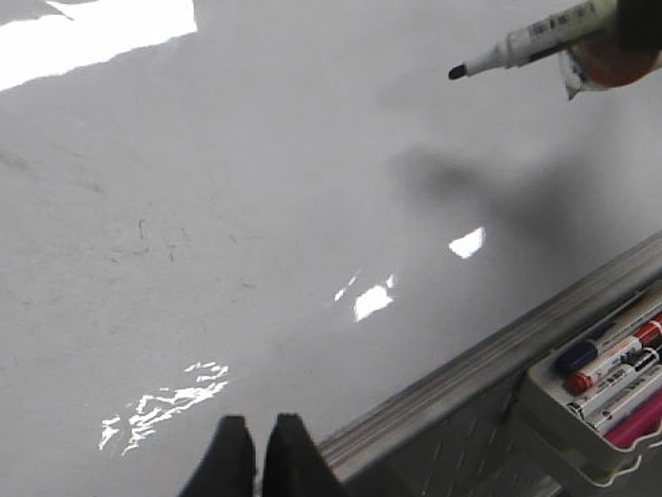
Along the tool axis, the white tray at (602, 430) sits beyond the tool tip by 0.30 m.
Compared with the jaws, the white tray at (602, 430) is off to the right.
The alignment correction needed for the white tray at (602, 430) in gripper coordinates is 0.24 m right and 0.19 m down.
